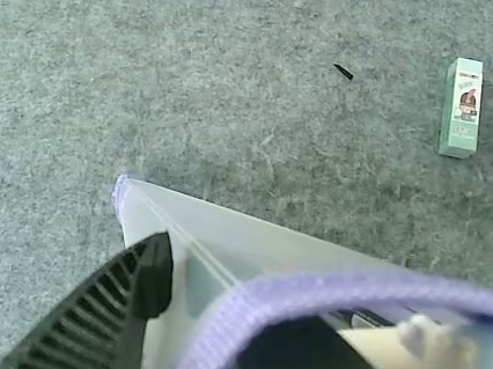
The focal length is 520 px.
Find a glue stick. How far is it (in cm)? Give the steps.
Pixel: (462, 108)
Opposite edges: (456, 158), (466, 59)
Size in the image = sqrt((466 - 456)^2 + (158 - 59)^2) = 100 px
Physical size ≈ 5.3 cm
Distance from the camera = focal length * physical size / size in the image = 520 * 5.3 / 100 = 27.6 cm
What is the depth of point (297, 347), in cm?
8.6
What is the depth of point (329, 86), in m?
0.279
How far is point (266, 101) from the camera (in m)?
0.277
